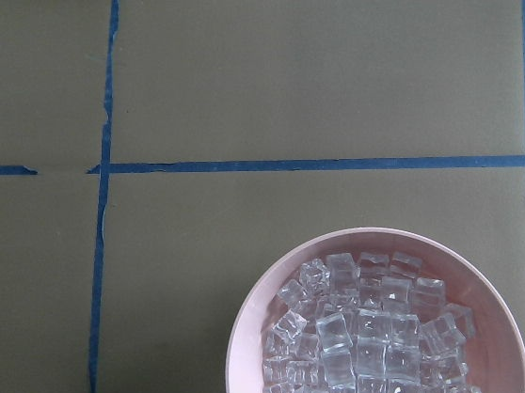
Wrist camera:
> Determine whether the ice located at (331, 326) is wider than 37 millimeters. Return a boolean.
false
